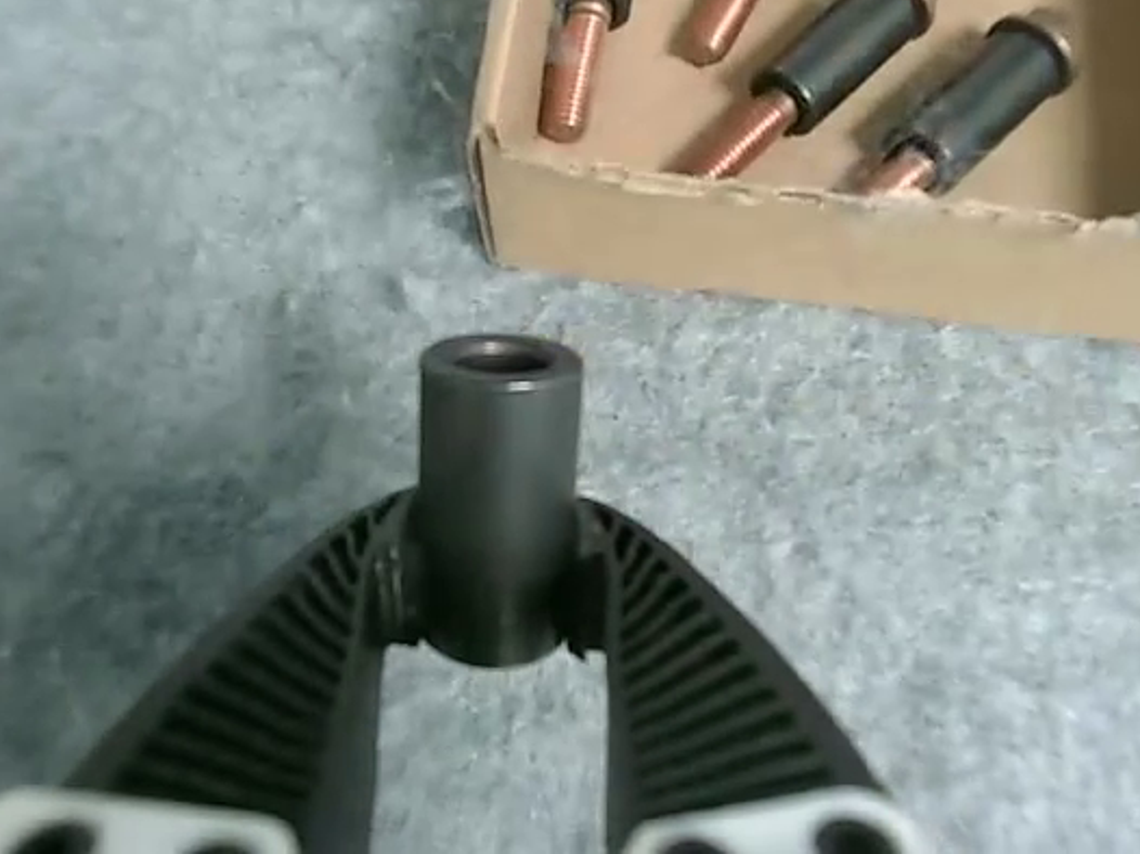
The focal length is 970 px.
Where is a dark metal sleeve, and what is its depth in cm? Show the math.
Pixel: (493, 516)
Edges: (490, 664), (496, 337)
Size in the image = √((496 - 490)² + (664 - 337)²) = 327 px
True size ≈ 3.8 cm
Distance = focal length × true size / size in the image = 970 × 3.8 / 327 = 11.3 cm
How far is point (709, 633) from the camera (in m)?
0.10
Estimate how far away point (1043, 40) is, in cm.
20.2
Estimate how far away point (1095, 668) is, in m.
0.17
